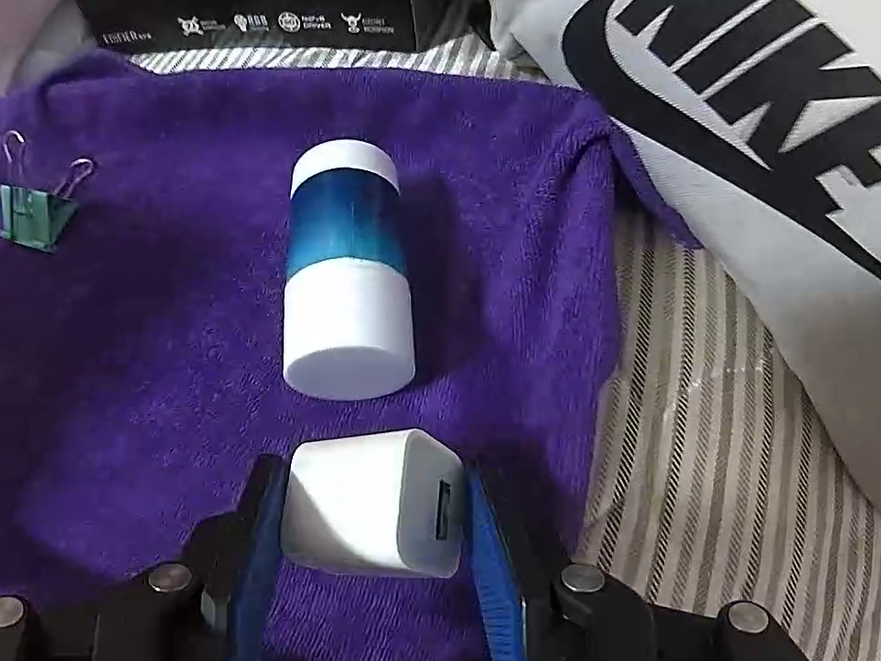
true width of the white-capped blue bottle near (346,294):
3.2 cm
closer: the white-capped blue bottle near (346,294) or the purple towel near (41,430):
The white-capped blue bottle
